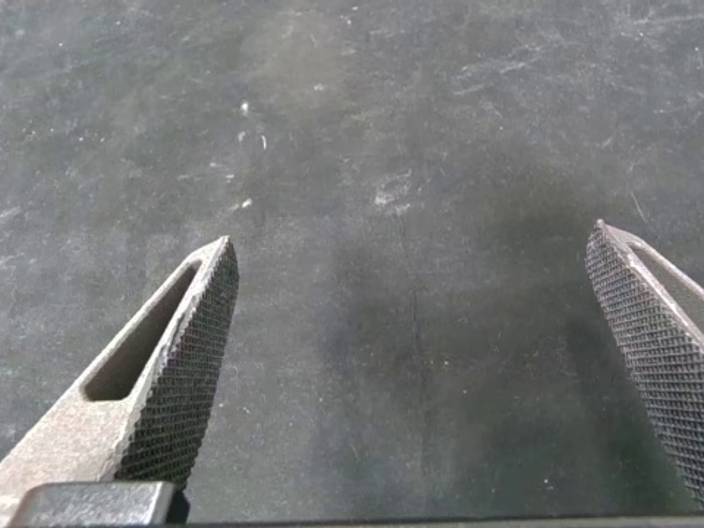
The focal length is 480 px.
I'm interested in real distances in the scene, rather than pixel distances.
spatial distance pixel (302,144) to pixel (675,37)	210mm
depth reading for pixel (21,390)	212mm
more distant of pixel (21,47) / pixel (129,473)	pixel (21,47)
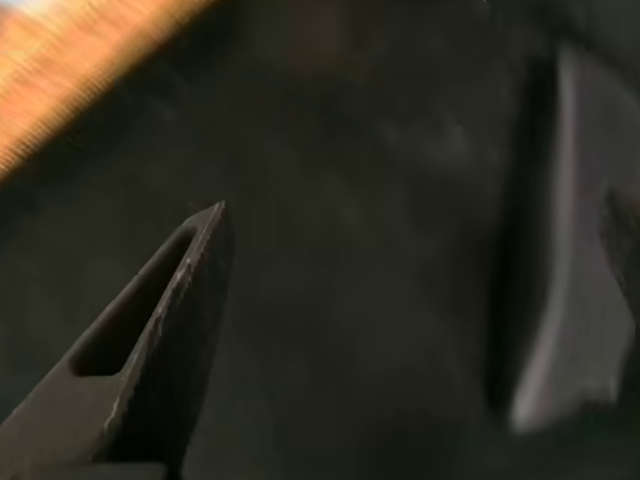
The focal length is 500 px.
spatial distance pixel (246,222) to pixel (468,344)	132mm
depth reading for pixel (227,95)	246mm
